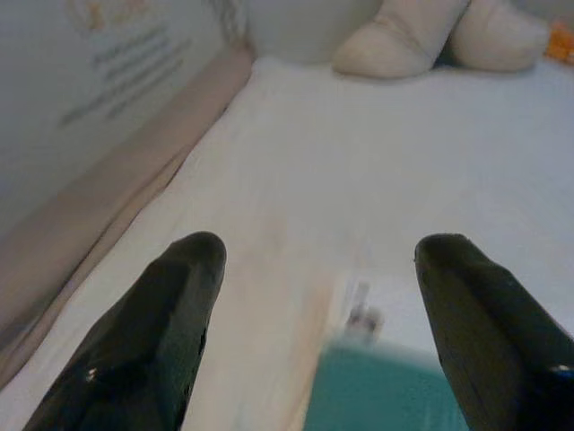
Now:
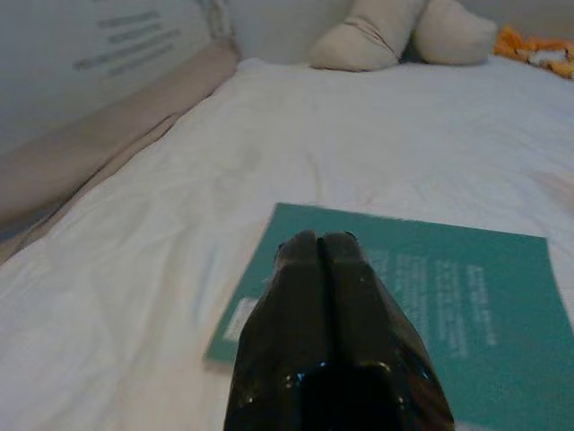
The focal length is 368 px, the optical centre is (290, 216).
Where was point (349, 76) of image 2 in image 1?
[379, 90]
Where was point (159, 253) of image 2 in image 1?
hidden
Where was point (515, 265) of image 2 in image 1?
out of view
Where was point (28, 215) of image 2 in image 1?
[12, 328]
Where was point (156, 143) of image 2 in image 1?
[164, 200]
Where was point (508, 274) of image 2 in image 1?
out of view
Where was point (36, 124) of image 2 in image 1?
[21, 202]
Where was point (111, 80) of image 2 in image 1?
[111, 121]
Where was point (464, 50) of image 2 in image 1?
[511, 57]
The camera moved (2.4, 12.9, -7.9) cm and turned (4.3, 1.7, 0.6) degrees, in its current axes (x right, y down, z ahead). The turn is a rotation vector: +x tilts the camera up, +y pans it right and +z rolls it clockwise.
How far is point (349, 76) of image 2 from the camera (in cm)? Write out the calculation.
Same point in image 1: (379, 90)
Lens distortion: small
Corrected for the turn = (379, 90) rotated by (-4.3, -1.7, -0.6) degrees = (365, 120)
Parallax in y = 120 − 76 = 44 px
Pixels from centre = 120 − 216 = -96 px
Depth = (focal length × move down − pixels from centre × move ahead) ÷ parallax = (368 × 12.9 − (-96) × (-7.9)) ÷ 44 = (4747.2 − 758.4) ÷ 44 = 3988.8 ÷ 44 = 90.7 cm
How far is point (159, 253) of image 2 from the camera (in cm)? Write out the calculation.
Same point in image 1: hidden, so can't triangulate
Depth by eye ≈ 31.0 cm
